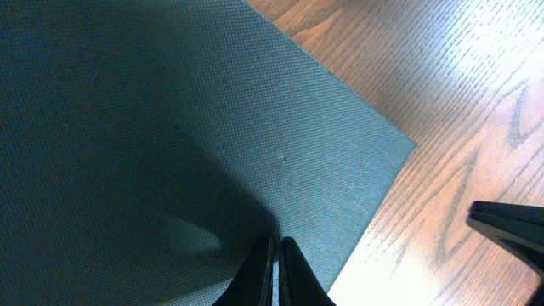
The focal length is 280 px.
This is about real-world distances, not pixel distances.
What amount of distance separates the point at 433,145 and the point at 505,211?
0.11 metres

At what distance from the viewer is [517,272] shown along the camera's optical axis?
29.8cm

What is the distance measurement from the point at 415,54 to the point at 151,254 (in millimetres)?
230

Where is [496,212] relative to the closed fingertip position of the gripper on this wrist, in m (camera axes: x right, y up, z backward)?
(0.115, 0.004, -0.045)

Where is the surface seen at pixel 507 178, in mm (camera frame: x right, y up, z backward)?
(233, -25, -274)

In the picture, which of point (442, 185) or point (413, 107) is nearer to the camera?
point (413, 107)

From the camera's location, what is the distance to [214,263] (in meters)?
0.10

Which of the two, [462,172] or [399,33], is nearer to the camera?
[399,33]

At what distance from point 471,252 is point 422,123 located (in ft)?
0.48

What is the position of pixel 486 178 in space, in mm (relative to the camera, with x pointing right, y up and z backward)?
(205, -24, -264)

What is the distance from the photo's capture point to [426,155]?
0.24 metres

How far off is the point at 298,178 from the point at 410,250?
0.630 feet

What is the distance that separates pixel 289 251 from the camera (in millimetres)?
80

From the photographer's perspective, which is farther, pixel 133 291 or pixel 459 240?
pixel 459 240

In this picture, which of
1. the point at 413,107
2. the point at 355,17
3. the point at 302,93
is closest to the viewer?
the point at 302,93

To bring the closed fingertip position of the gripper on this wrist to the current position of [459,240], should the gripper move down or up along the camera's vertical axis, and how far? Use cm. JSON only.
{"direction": "down", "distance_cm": 5.0}

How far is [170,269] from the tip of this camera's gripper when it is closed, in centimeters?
3.8

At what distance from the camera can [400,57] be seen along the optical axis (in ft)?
0.71

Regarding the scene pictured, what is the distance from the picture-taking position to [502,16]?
0.805ft

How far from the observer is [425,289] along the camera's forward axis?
257 mm

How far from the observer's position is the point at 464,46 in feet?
0.77

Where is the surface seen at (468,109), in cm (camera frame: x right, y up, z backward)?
(17.5, 4.0, -24.6)

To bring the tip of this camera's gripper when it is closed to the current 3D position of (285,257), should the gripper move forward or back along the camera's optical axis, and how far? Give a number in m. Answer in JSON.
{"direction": "back", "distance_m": 0.019}

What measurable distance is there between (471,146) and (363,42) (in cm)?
14.7

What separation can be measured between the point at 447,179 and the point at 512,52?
135mm

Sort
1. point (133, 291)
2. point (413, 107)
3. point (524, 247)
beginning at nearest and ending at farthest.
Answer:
1. point (133, 291)
2. point (524, 247)
3. point (413, 107)

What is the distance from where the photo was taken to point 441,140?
24.0 centimetres
